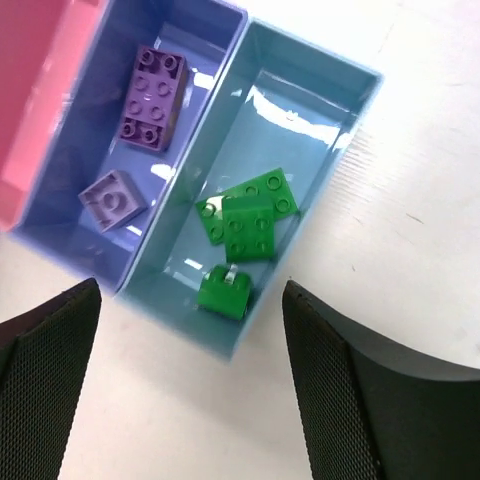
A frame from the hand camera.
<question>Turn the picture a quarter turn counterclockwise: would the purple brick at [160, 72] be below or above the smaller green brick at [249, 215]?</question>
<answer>below</answer>
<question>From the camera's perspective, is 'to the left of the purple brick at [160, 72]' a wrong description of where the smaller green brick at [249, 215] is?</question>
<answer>yes</answer>
